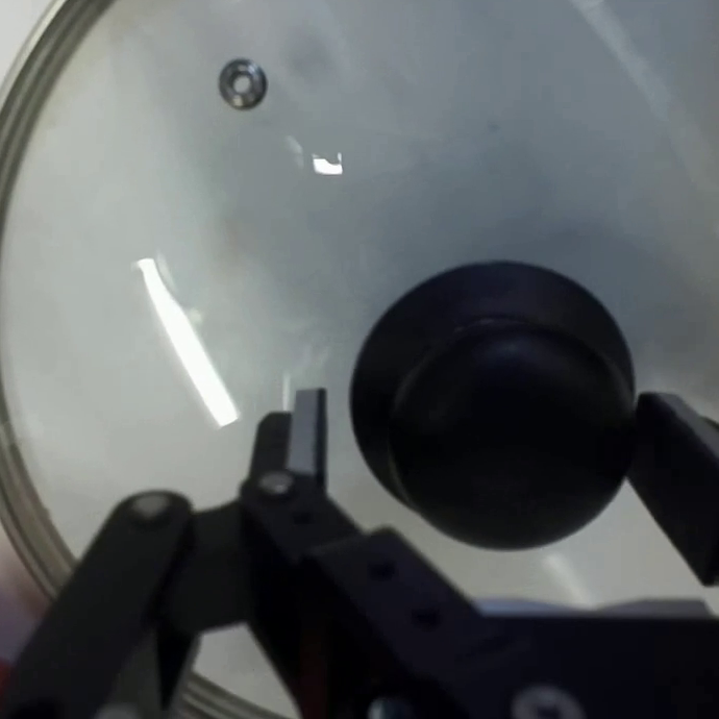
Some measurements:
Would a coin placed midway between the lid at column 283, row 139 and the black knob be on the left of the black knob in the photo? Yes.
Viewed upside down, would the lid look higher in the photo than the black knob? No.
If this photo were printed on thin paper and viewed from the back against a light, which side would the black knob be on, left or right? Left.
